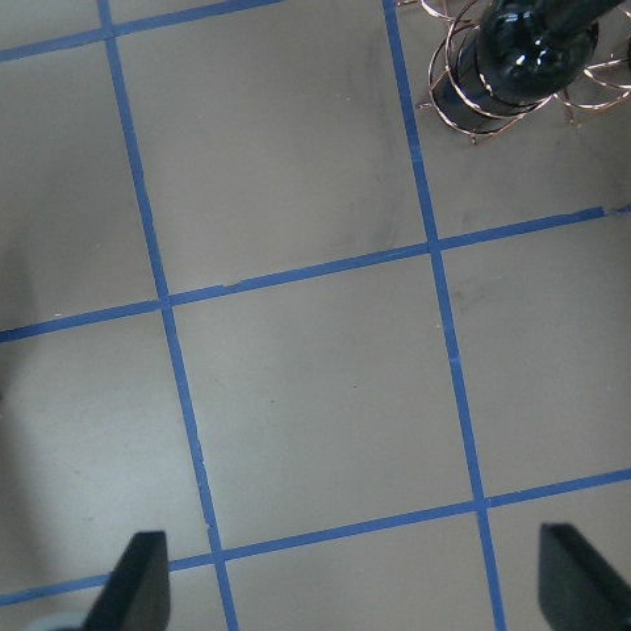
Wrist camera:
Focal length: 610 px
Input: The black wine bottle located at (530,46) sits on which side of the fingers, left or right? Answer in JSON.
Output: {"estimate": "right"}
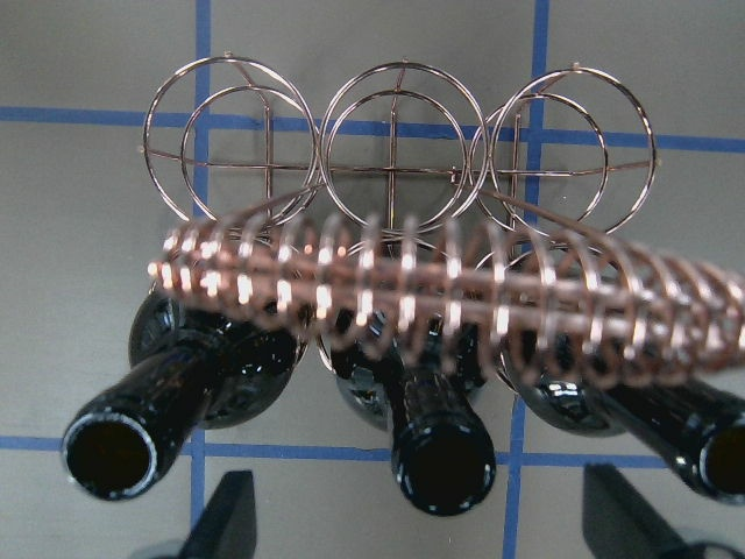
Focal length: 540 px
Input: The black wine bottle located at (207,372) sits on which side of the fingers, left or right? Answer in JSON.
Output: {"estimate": "left"}
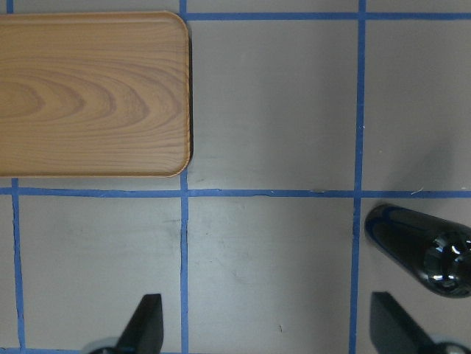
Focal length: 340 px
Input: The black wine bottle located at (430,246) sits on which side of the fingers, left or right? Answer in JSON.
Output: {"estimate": "right"}
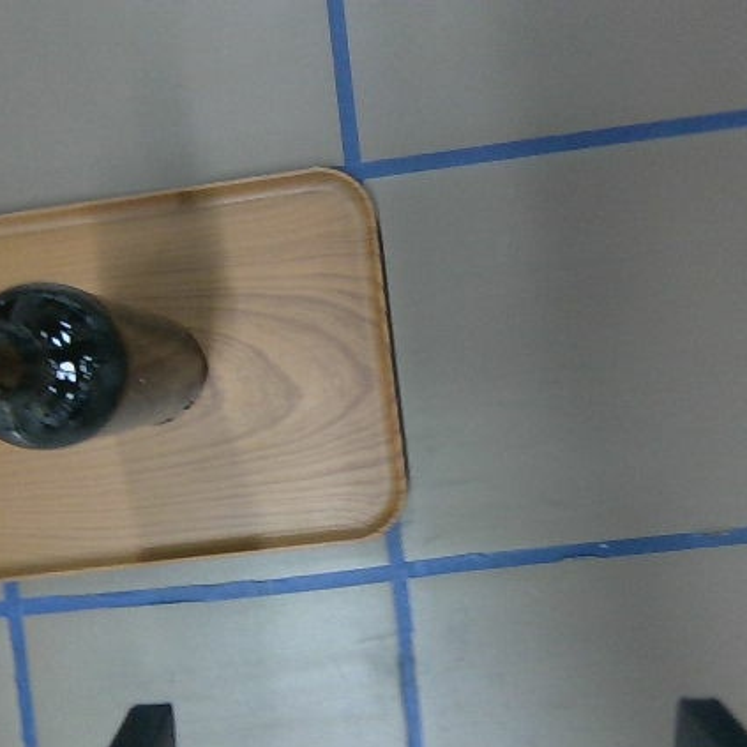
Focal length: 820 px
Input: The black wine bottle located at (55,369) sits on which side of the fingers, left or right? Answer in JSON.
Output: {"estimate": "left"}
